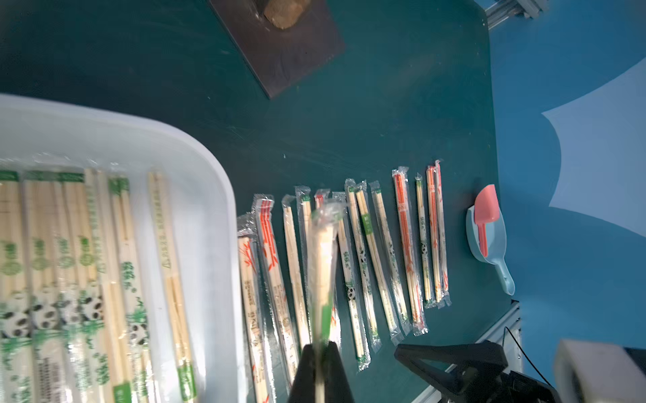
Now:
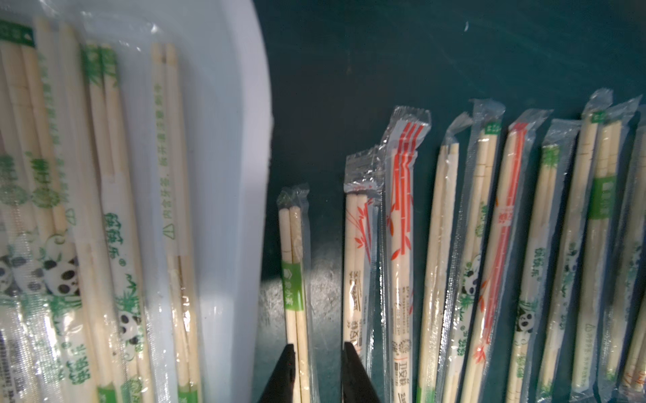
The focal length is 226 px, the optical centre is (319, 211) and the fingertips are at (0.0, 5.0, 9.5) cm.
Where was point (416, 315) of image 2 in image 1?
[290, 302]
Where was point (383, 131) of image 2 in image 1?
[251, 205]
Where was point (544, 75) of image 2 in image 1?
[324, 173]
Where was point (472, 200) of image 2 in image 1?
[305, 232]
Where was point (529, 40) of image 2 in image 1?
[314, 160]
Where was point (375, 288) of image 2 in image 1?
[262, 288]
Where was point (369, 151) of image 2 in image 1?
[245, 215]
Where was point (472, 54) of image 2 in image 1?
[289, 167]
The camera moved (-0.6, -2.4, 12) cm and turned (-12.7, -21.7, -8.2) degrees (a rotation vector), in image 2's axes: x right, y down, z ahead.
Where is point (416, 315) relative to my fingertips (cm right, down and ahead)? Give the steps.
Match in image 1: (290, 302)
Lens distortion: small
With the camera's turn undone = (290, 302) rotated by (12.7, 21.7, 8.2) degrees = (367, 250)
Shift in y = 250 - 315 = -65 px
Pixels from centre = 250 - 211 = 39 px
Depth = (focal length * move down - pixels from centre * move ahead) / shift = (226 * (-2.4) - 39 * 12) / (-65) = (-542.4 - 468) / (-65) = -1010.4 / (-65) = 15.5 cm
Right of the camera: about 6.6 cm
Down from the camera: about 6.7 cm
From the fingertips = (right, down, depth) - fingertips = (6.6, 6.7, 15.5) - (0.0, 5.0, 9.5) = (6.6, 1.7, 6.0) cm
Would closing now pinch that exact spot? no
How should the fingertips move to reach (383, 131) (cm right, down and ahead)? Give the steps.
Match in image 1: (251, 205)
Lens distortion: small
With the camera's turn undone = (251, 205) rotated by (12.7, 21.7, 8.2) degrees = (343, 151)
Shift in x = 343 - 383 = -40 px
Pixels from centre = 343 - 319 = 24 px
Depth = (focal length * move right - pixels from centre * move ahead) / shift = (226 * (-0.6) - 24 * 12) / (-40) = (-135.6 - 288) / (-40) = -423.6 / (-40) = 10.6 cm
Right of the camera: about 3.0 cm
Down from the camera: about -3.5 cm
From the fingertips = (right, down, depth) - fingertips = (3.0, -3.5, 10.6) - (0.0, 5.0, 9.5) = (3.0, -8.5, 1.1) cm
Would closing now pinch that exact spot? no
